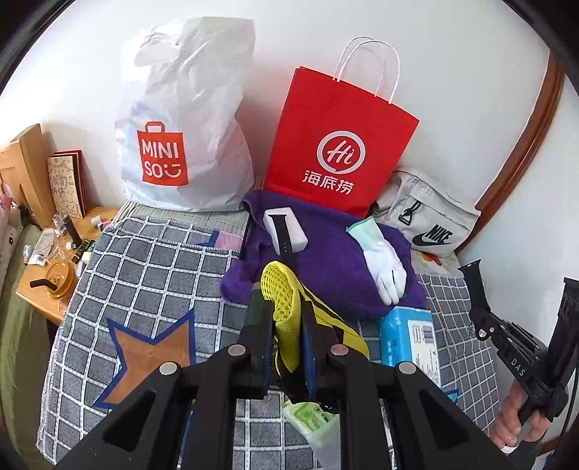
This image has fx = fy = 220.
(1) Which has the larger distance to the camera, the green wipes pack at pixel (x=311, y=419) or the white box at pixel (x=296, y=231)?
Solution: the white box
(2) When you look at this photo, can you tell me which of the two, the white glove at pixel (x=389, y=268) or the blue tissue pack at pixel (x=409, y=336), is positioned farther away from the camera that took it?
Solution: the white glove
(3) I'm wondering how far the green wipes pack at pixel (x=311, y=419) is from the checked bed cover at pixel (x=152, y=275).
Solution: 28.6 centimeters
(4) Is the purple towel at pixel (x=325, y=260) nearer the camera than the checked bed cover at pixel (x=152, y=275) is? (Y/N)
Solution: N
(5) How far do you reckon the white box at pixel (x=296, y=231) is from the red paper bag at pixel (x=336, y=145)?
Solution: 16.2 centimeters
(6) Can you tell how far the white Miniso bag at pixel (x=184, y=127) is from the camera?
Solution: 22.5 centimeters
